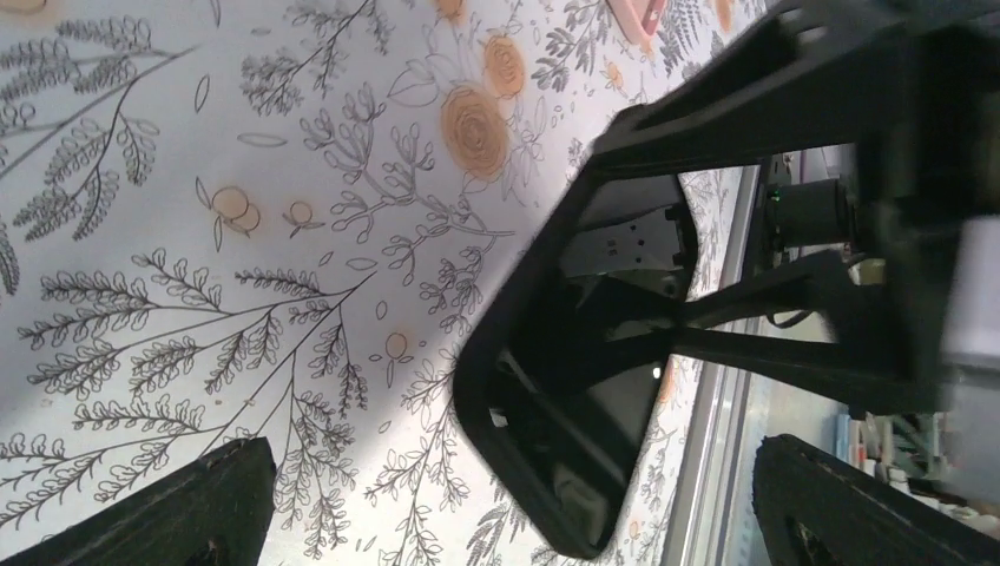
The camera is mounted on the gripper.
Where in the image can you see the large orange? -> Not visible
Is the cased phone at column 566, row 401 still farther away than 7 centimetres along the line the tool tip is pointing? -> Nope
